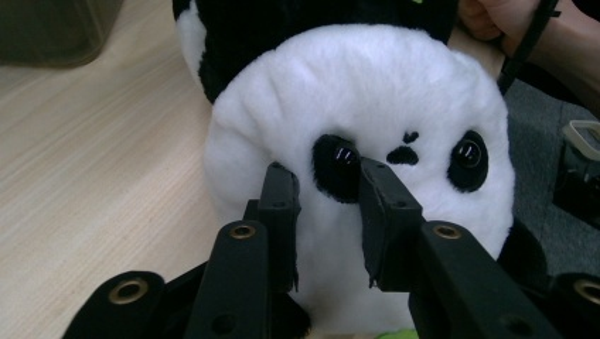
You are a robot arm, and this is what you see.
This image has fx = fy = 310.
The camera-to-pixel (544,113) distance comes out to 1.207m.
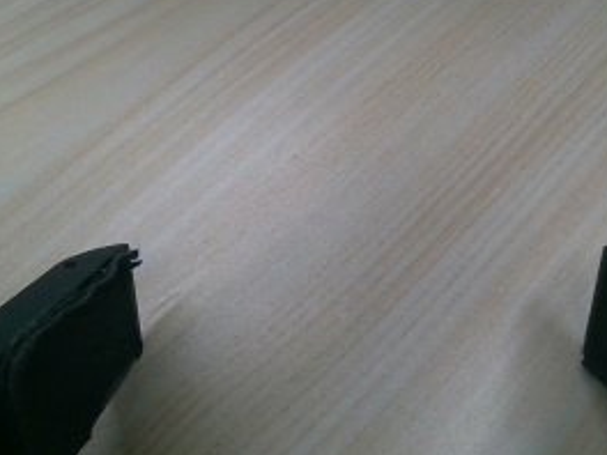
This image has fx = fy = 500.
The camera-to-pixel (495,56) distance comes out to 0.136m.
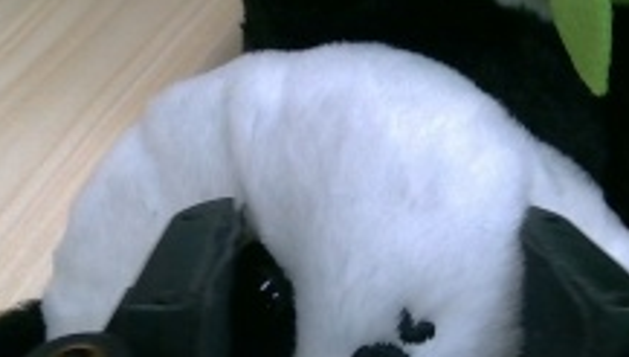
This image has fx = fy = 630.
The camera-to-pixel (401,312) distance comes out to 0.091m.
